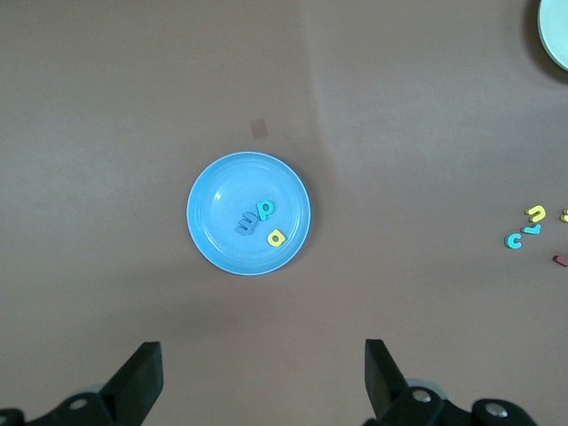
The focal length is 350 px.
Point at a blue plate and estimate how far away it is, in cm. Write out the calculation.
Pixel: (243, 179)
Endpoints: (187, 213), (310, 213)
Apparent size = 310 - 187 = 123 px
True size ≈ 19.7 cm
Distance = focal length · true size / apparent size = 350 · 19.7 / 123 = 56.1 cm
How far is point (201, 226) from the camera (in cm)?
56.2
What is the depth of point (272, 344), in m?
0.591
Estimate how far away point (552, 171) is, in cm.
55.4
